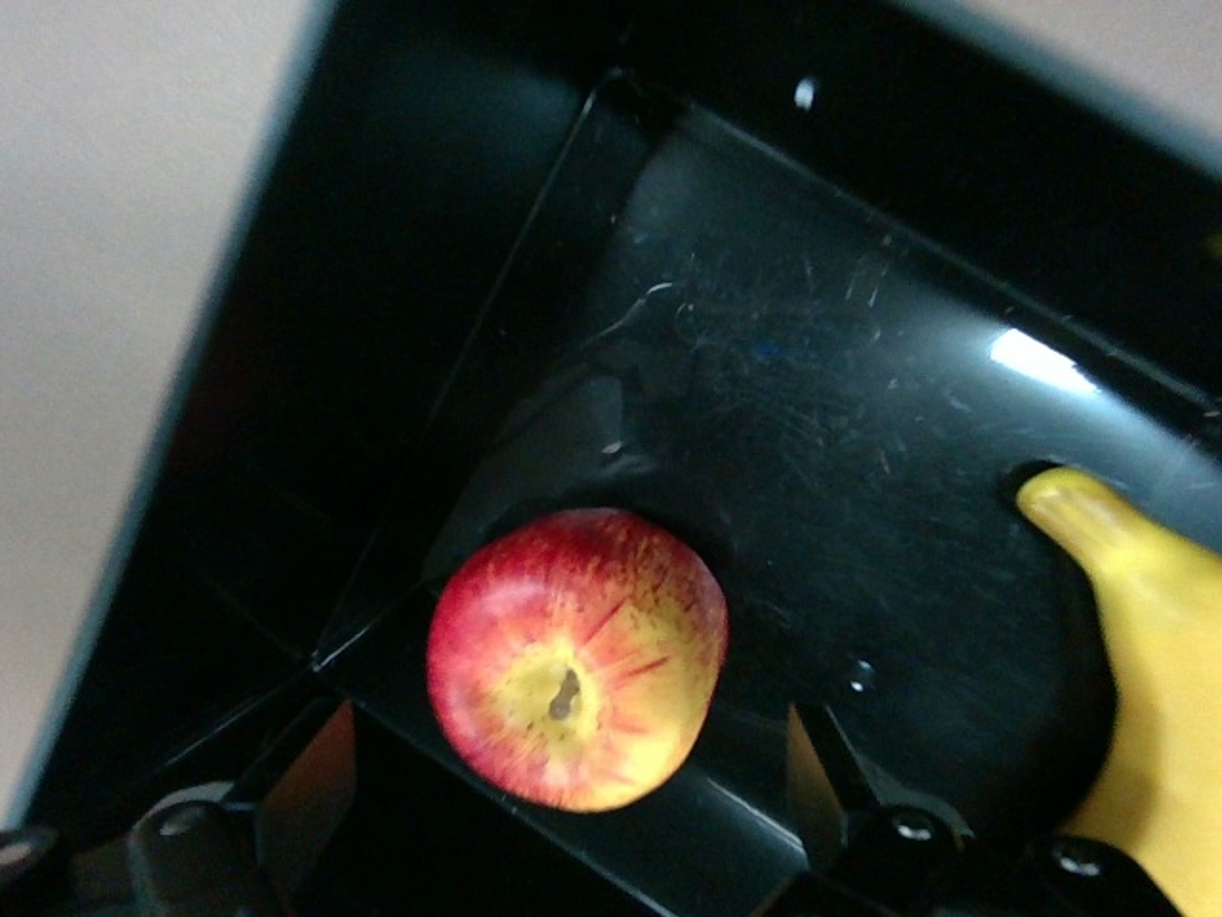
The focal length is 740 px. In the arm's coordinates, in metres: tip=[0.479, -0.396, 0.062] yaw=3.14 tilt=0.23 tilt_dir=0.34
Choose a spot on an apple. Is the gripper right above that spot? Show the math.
Apple: at (577, 658)
Where the gripper would land: (570, 746)
Offset right in the image ≈ 0.003 m
Offset up in the image ≈ 0.022 m
Image right, in the arm's axes = (cos(yaw), sin(yaw)) = (cos(3.14), sin(3.14)) = (-1.000, 0.002)
Image up, in the arm's axes = (-sin(yaw), cos(yaw)) = (-0.002, -1.000)
Move = offset right × image right + offset up × image up = 0.003 × (-1.000, 0.002) + 0.022 × (-0.002, -1.000) = (-0.003, -0.022) m
Goal = tip + move = (0.479, -0.396) + (-0.003, -0.022) = (0.476, -0.418) m
Length of the move = √((-0.003)² + (-0.022)²) = 0.022 m
Lined up (within 0.02 m)? 0.022 ≥ 0.02, so no
